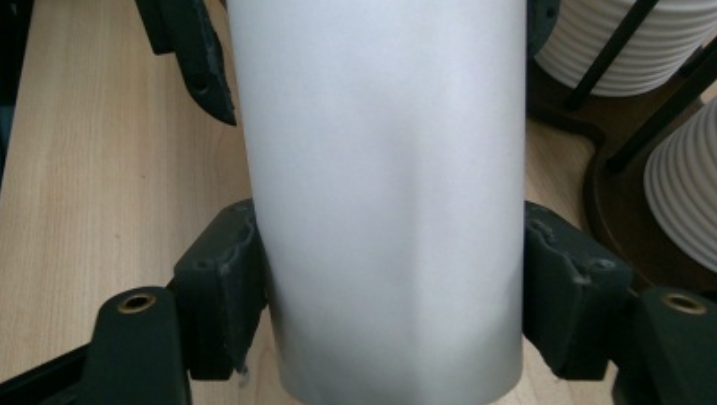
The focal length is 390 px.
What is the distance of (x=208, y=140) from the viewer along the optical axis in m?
0.210

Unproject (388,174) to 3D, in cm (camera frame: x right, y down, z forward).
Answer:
(0.5, -0.4, 6.1)

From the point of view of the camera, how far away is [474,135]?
0.062 m

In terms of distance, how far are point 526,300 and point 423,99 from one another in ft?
0.161

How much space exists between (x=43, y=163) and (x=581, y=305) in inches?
10.07

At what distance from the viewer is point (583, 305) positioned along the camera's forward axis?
0.065 metres

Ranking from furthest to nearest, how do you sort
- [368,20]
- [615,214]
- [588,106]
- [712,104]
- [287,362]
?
1. [588,106]
2. [615,214]
3. [712,104]
4. [287,362]
5. [368,20]

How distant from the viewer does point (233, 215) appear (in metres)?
0.083

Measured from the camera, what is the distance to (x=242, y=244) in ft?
0.236

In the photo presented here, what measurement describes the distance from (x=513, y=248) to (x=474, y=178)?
18mm

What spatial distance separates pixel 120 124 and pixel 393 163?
0.703 feet

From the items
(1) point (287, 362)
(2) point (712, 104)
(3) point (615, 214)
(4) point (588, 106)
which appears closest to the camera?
(1) point (287, 362)

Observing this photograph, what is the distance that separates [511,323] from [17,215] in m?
0.237

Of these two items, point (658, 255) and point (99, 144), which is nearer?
point (658, 255)

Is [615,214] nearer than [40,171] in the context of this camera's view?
Yes

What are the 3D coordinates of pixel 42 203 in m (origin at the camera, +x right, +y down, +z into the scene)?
(-0.164, 0.000, 0.196)

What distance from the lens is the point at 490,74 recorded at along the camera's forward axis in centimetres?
6.1

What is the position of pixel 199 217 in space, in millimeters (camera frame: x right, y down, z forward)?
(-78, 7, 189)

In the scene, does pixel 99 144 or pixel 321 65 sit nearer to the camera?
pixel 321 65

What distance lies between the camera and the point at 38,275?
0.587 ft

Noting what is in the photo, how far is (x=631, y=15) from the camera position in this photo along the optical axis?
0.148 meters

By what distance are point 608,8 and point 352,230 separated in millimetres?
167

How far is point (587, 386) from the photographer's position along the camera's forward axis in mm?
151
